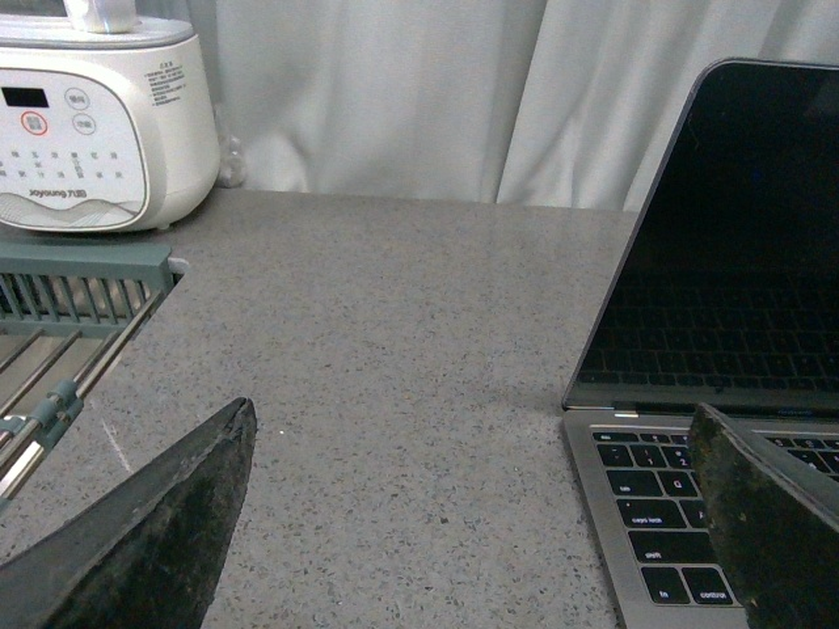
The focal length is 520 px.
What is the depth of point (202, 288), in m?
0.440
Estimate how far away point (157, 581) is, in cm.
6.9
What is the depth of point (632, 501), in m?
0.278
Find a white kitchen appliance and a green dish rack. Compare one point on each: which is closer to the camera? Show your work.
White kitchen appliance: pixel (109, 140), depth ≈ 43.0 cm
Green dish rack: pixel (76, 300), depth ≈ 48.4 cm
Comparison: 43.0 < 48.4
Closer: white kitchen appliance
